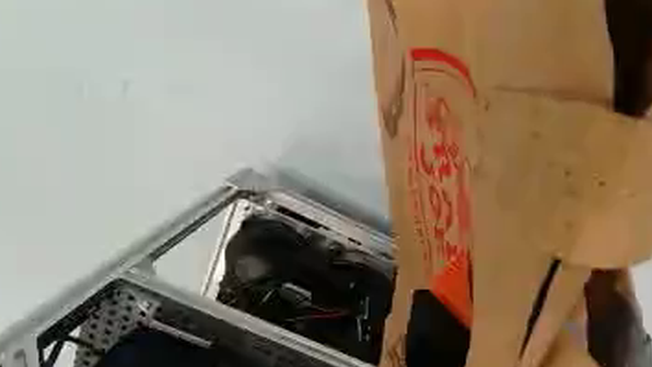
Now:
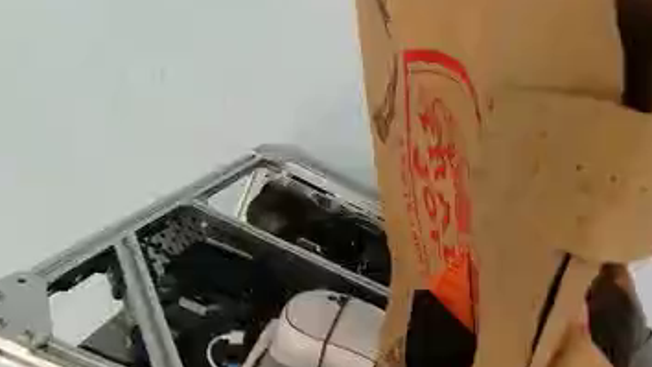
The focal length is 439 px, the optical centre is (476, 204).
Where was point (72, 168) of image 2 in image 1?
[37, 195]
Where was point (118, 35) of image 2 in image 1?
[72, 42]
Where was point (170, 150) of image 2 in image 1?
[142, 173]
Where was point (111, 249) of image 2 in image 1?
out of view
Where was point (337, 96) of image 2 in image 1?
[331, 109]
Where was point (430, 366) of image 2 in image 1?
on the gripper
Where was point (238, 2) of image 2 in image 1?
out of view
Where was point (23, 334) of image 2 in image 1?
out of view
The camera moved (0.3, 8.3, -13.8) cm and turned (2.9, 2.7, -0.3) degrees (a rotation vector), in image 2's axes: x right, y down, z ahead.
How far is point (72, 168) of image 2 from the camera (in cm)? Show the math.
Same point in image 1: (37, 195)
Lens distortion: too large to triangulate
Estimated depth ≈ 80.9 cm
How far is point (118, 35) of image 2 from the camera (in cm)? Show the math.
Same point in image 1: (72, 42)
Lens distortion: too large to triangulate
Estimated depth ≈ 73.4 cm
